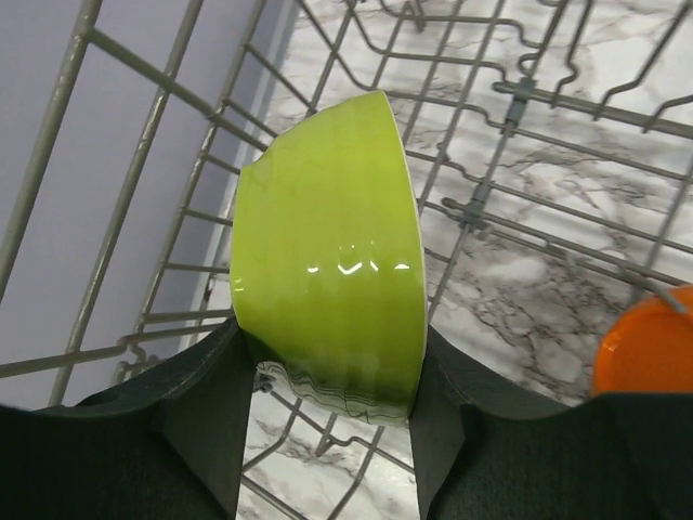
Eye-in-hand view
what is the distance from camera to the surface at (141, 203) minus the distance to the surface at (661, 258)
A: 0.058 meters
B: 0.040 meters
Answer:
A: 0.058 meters
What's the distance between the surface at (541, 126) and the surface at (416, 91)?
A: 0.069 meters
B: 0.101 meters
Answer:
B: 0.101 meters
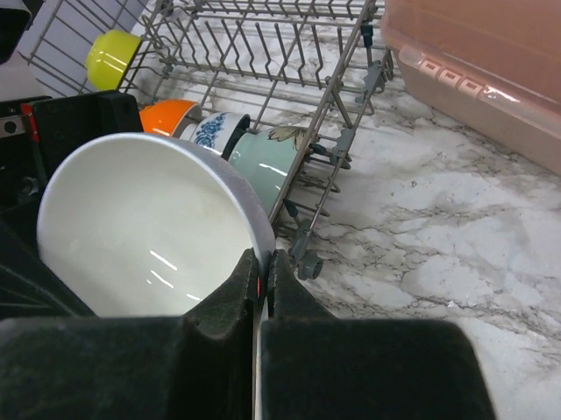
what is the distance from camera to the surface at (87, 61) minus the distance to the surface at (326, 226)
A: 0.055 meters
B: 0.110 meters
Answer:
B: 0.110 meters
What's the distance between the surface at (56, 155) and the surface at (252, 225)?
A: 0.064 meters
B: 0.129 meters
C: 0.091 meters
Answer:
B: 0.129 meters
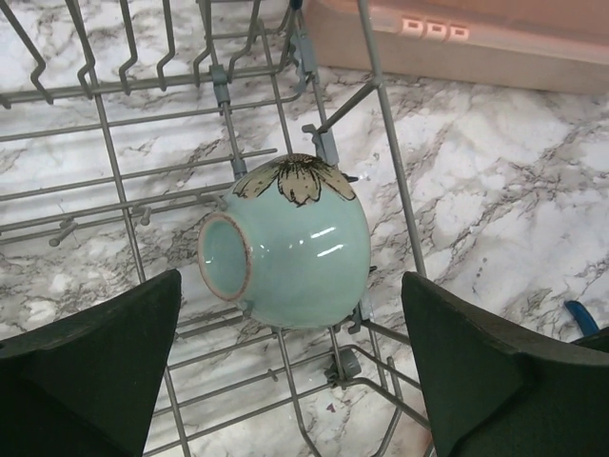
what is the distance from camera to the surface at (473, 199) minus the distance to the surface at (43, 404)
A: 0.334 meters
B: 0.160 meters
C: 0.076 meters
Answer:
A: 0.334 meters
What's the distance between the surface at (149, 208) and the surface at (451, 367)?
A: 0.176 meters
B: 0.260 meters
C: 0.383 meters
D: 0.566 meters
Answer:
B: 0.260 meters
